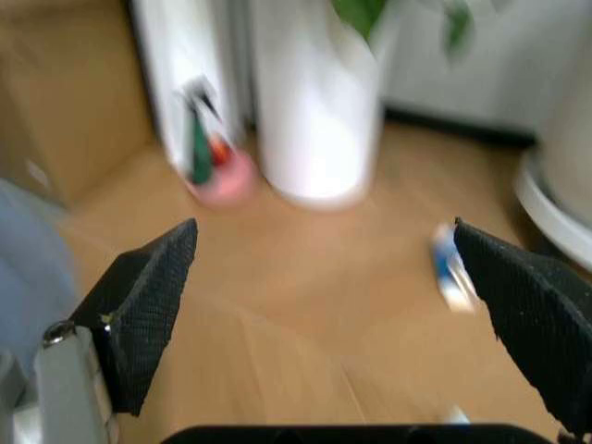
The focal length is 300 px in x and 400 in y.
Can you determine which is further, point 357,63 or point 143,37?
point 143,37

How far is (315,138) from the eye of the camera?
755mm

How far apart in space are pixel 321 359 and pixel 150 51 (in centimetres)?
77.6

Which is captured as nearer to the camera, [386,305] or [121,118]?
[386,305]

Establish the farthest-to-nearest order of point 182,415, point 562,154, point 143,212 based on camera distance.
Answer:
point 143,212, point 562,154, point 182,415

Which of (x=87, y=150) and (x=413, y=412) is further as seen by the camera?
(x=87, y=150)

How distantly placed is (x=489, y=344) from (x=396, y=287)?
0.197m

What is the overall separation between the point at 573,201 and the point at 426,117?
0.570 metres

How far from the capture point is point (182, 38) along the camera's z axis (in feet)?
2.652

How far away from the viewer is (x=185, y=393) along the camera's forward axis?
52.8cm

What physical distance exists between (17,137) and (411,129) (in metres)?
1.249

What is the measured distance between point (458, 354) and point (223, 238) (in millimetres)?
572

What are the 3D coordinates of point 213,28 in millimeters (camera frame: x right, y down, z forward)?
(-221, -406, 818)

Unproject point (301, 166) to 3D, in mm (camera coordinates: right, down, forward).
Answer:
(23, -113, 802)

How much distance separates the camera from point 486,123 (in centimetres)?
104.8

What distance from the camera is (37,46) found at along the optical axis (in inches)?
27.11

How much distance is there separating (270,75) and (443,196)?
57.5cm

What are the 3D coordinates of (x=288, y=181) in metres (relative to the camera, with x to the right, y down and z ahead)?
(-0.013, -0.087, 0.841)

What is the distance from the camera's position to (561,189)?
64.5 centimetres

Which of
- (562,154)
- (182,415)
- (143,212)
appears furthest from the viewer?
(143,212)

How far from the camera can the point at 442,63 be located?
102.7cm

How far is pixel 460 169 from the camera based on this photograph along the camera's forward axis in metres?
0.972

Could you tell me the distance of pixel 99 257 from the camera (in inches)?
28.82
